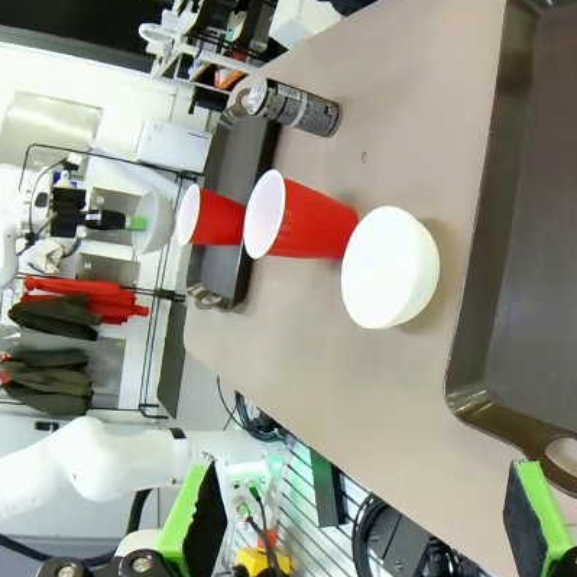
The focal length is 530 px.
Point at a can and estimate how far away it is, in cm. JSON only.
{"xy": [274, 100], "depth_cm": 59.6}
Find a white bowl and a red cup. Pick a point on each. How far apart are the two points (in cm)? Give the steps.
White bowl: pixel (389, 274), depth ≈ 45.2 cm
Red cup: pixel (294, 220), depth ≈ 52.7 cm
Gap across the image ≈ 11.1 cm
Depth gap = 52.7 − 45.2 = 7.5 cm
Straight-line distance = √(gap across the image² + depth gap²) = √(11.1² + 7.5²) = 13.4 cm
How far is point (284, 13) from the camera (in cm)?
221.0
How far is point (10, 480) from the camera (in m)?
0.762
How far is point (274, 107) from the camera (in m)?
0.602
